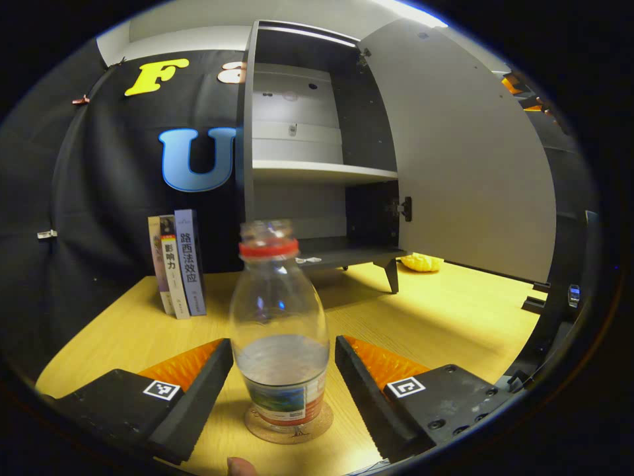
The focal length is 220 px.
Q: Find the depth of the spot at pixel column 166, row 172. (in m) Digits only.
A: 0.601
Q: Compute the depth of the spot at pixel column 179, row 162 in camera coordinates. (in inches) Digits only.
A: 24.3
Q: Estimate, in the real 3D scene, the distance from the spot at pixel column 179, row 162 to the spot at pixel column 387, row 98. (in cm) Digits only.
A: 74.2
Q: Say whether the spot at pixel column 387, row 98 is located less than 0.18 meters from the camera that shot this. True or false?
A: false
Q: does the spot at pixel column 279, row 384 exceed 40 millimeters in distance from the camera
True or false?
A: true
